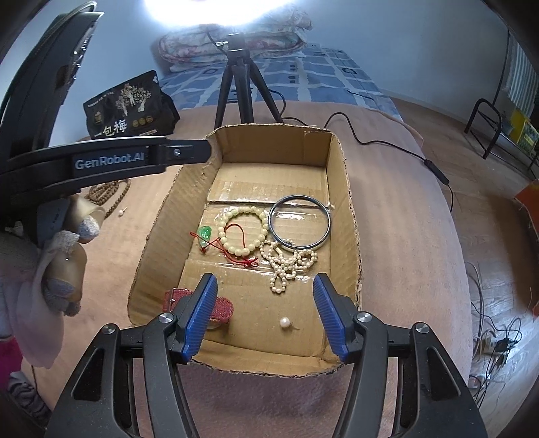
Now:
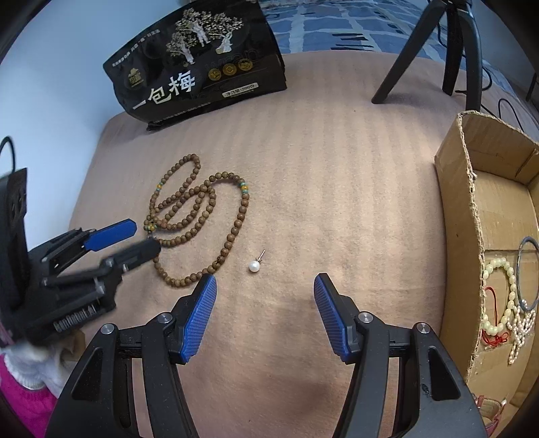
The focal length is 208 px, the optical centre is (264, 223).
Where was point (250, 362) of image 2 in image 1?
[106, 256]
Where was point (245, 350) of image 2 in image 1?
[106, 250]
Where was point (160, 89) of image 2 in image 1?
[109, 128]
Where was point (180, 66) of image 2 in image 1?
[121, 115]
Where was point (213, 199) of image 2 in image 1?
[116, 188]
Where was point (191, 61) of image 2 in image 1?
[126, 114]
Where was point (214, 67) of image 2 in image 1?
[135, 119]
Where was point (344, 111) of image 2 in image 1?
hidden
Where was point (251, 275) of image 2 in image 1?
[119, 217]
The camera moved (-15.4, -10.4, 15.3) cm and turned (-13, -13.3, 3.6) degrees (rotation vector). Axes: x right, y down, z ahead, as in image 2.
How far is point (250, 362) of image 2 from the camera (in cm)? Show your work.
Same point in image 1: (106, 256)
Lens distortion: too large to triangulate
Depth ≈ 13.1 cm
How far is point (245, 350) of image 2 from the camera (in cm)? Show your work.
Same point in image 1: (106, 250)
Lens distortion: too large to triangulate
Depth ≈ 13.6 cm
